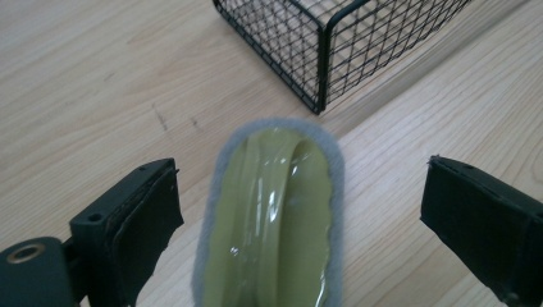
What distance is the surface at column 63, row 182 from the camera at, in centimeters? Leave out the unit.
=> 20
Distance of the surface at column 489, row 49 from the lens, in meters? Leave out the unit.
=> 0.20
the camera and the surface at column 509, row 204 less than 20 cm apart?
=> Yes.
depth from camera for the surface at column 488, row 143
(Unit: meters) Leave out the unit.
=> 0.17
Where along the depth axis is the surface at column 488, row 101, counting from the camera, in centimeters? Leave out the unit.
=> 19
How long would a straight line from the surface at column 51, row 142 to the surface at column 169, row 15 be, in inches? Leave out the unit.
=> 6
